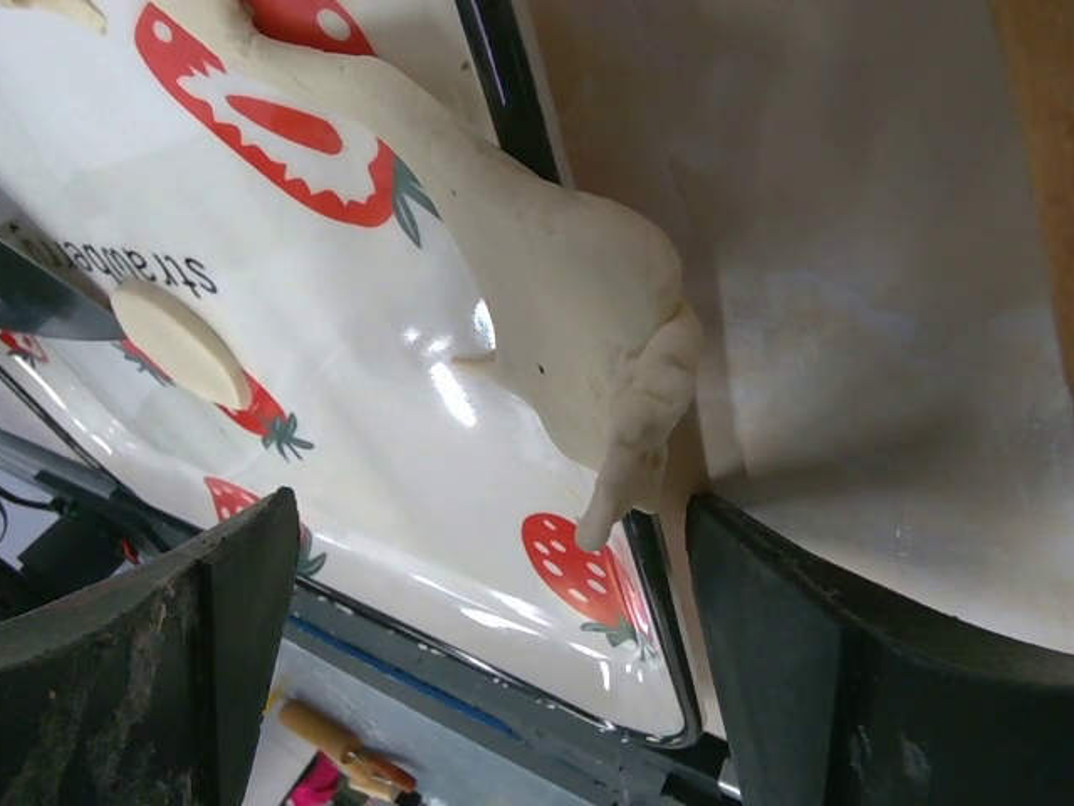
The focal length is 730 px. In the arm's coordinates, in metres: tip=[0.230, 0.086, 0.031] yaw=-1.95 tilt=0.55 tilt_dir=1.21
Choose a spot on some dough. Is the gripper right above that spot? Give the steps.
Dough: at (163, 326)
Spot straight below the gripper: (539, 443)
Error right in the image: about -0.127 m
Error up in the image: about -0.025 m, after correcting for the viewing angle (in raw pixels, the point is above the landing spot)
Image right, in the arm's axes = (cos(yaw), sin(yaw)) = (cos(-1.95), sin(-1.95)) = (-0.370, -0.929)
Image up, in the arm's axes = (-sin(yaw), cos(yaw)) = (0.929, -0.370)
Move = error right * image right + error up * image up = -0.127 * (-0.370, -0.929) + (-0.025) * (0.929, -0.370) = (0.024, 0.127) m
Target = tip + move = (0.230, 0.086) + (0.024, 0.127) = (0.254, 0.213) m
Length of the move = sqrt(0.024^2 + 0.127^2) = 0.129 m
Lined up (within 0.02 m)? 0.129 >= 0.02, so no
